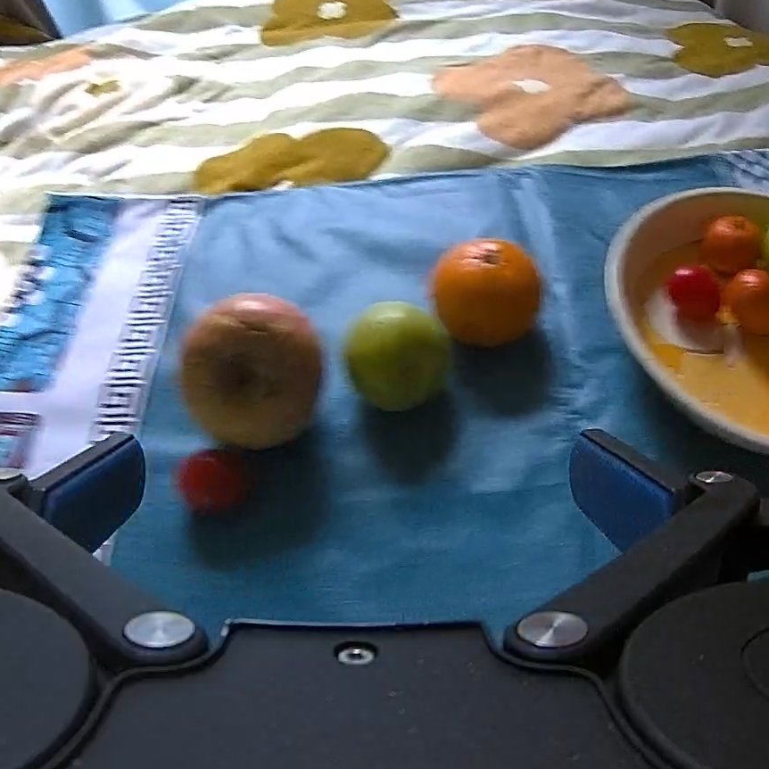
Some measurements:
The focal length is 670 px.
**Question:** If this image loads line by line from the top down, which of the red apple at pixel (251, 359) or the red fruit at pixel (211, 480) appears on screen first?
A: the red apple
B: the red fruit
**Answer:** A

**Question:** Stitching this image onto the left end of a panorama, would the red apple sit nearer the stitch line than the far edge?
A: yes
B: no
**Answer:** B

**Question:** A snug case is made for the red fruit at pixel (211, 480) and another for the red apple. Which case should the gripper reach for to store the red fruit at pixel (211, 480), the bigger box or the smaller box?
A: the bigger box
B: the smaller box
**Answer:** B

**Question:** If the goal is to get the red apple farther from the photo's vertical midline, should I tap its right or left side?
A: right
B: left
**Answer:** A

